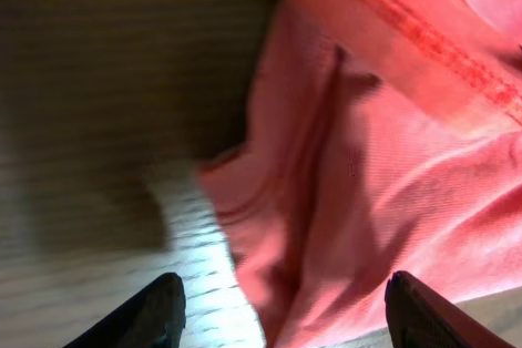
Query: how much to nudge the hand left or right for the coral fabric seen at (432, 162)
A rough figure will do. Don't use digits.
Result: right: forty-nine millimetres
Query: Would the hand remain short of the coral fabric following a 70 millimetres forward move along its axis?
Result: no
